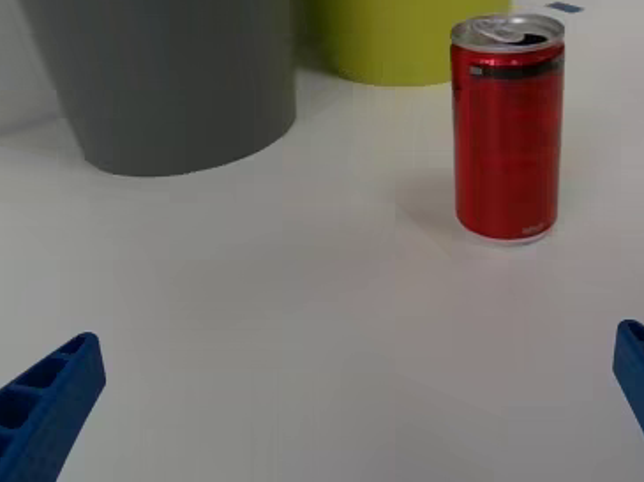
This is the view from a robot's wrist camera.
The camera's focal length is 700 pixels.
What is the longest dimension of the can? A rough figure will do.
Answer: 0.11 m.
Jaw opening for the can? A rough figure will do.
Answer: 0.05 m.
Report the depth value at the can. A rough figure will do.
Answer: 0.31 m.
